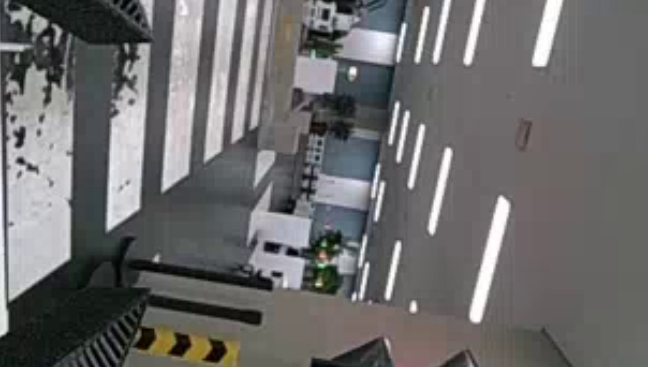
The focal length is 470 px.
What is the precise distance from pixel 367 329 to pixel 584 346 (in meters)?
1.22

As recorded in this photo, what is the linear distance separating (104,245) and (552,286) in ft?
9.11

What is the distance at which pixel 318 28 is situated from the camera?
8.84 metres

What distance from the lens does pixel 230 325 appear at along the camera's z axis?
265.2 cm

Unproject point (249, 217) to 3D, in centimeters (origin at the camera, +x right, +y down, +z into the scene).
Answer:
(-112.2, 51.5, 706.5)

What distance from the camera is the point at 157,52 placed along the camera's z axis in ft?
8.80

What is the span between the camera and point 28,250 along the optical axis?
1.81 meters

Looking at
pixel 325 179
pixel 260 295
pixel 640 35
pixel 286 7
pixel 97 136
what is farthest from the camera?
pixel 325 179

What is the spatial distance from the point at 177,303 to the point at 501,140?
11.127ft

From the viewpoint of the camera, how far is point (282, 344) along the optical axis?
2566 mm

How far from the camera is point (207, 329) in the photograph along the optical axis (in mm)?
2579

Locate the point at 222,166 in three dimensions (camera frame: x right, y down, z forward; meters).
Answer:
(-1.040, -0.178, 4.736)

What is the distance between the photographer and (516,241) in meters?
3.80

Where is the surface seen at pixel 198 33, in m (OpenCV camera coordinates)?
(-0.908, -1.089, 3.308)

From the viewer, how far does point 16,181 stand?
5.466 feet

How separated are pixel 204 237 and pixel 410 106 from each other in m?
7.07

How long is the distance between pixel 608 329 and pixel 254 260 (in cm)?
571.1

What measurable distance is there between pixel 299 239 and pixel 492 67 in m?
4.18

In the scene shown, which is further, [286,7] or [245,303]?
[286,7]

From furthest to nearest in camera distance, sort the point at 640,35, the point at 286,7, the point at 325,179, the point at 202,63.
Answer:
the point at 325,179 → the point at 286,7 → the point at 202,63 → the point at 640,35

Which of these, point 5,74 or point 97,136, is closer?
point 5,74

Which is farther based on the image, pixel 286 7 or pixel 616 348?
pixel 286 7

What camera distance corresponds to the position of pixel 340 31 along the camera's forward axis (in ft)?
31.37
